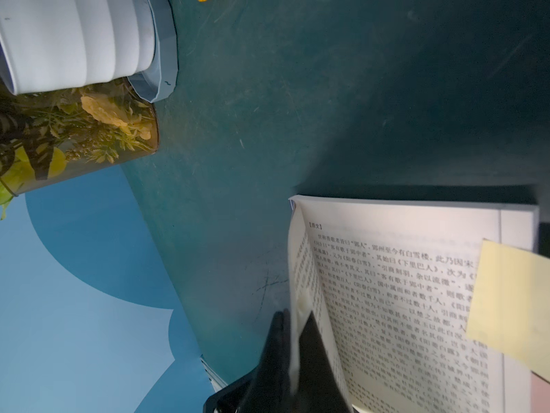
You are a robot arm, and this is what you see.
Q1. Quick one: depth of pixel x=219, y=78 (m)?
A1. Looks like 0.200m.

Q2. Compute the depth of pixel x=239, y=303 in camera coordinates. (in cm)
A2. About 33.7cm.

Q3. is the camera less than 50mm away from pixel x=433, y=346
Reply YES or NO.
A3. NO

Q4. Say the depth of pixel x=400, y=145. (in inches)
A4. Around 4.5in.

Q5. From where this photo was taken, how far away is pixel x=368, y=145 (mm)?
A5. That's 125mm.

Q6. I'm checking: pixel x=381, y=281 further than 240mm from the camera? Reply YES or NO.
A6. NO

